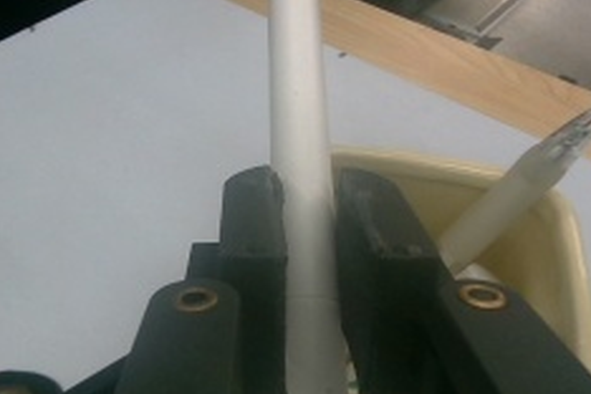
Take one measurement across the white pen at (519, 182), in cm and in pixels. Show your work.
Real size ≈ 1.1 cm
Edge pixels: (509, 172), (537, 201)
Size in pixels = √((537 − 509)² + (201 − 172)²) = 40 px
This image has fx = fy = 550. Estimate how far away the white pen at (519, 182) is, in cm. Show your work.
Depth = focal length × real size / size in pixels = 550 × 1.1 / 40 = 15.1 cm
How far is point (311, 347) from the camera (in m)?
0.088
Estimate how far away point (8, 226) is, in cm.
28.7
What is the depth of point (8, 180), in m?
0.309
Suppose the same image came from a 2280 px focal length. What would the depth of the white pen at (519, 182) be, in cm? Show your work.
Depth = focal length × real size / size in pixels = 2280 × 1.1 / 40 = 62.7 cm
